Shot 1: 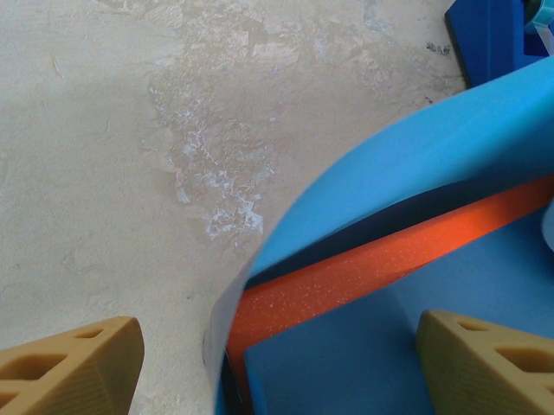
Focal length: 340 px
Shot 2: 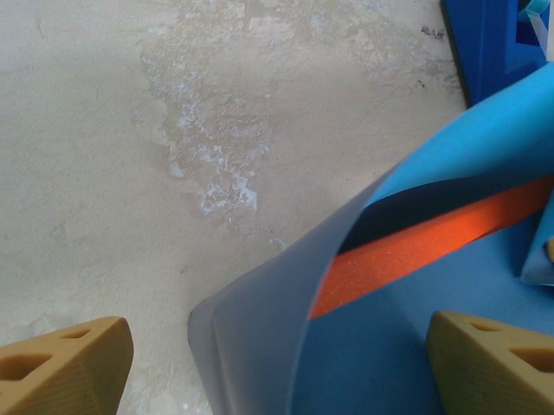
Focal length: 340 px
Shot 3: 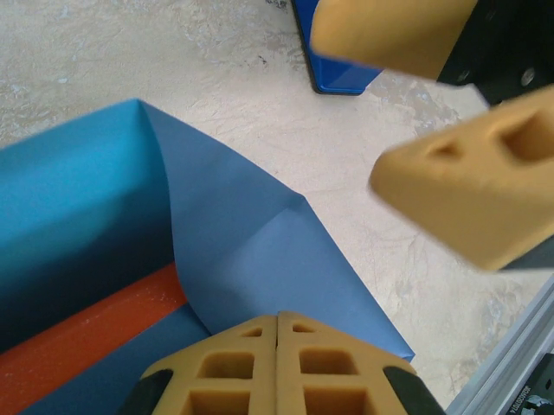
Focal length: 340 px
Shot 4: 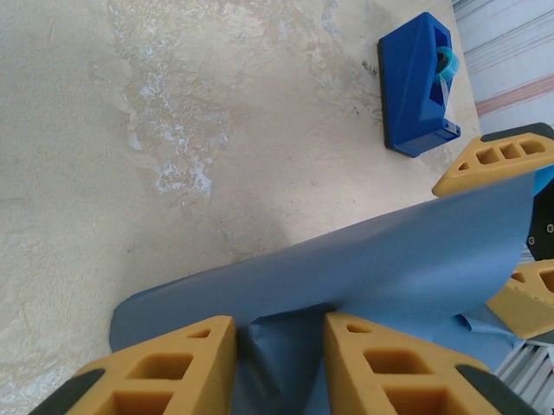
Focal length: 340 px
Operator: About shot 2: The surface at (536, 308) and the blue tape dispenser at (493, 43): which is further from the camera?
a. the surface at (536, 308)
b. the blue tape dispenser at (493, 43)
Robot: b
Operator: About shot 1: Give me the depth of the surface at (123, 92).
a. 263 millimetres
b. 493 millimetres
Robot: a
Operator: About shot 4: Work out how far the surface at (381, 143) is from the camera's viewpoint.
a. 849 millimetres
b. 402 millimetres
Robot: b
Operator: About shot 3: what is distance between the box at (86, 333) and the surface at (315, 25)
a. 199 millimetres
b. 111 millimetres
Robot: b
